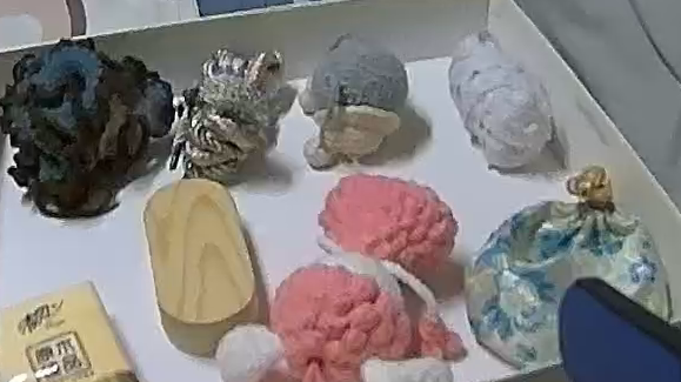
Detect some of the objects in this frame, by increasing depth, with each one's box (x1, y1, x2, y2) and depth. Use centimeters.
blue floral pouch: [465, 167, 670, 368]; 34.7 cm
pink crochet toy: [320, 173, 458, 277]; 36.3 cm
wooden oval block: [143, 179, 259, 357]; 36.6 cm
white yarn ball: [448, 31, 554, 170]; 43.4 cm

